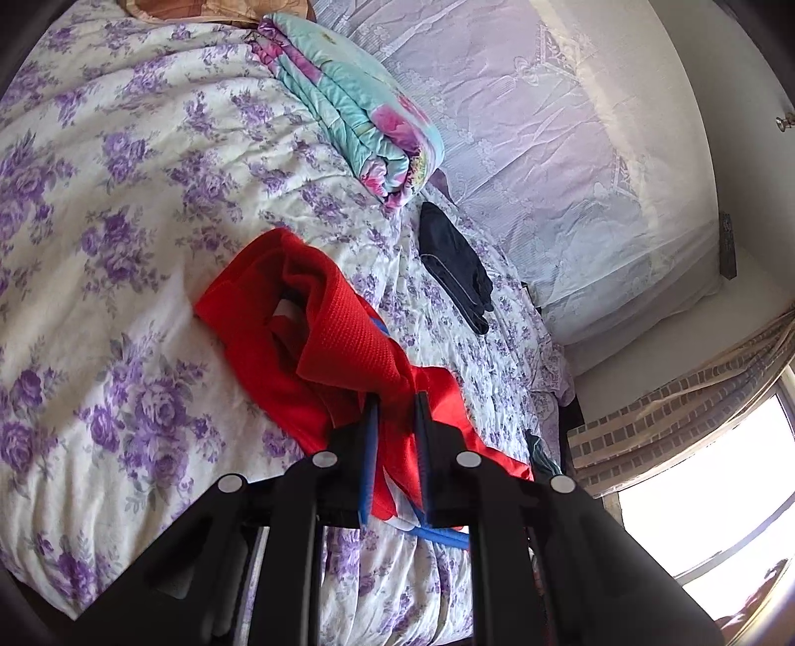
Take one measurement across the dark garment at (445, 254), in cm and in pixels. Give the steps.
Real span ≈ 26.7 cm
Edge pixels: (419, 219), (489, 311)
Apparent span = √((489 − 419)² + (311 − 219)²) = 116 px
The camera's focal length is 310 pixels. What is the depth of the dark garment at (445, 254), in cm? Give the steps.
Depth = focal length × real span / apparent span = 310 × 26.7 / 116 = 71.4 cm
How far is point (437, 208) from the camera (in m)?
0.691
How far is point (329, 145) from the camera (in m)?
0.403
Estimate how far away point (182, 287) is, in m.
0.143
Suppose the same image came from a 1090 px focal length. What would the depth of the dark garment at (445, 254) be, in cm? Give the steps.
Depth = focal length × real span / apparent span = 1090 × 26.7 / 116 = 250.9 cm
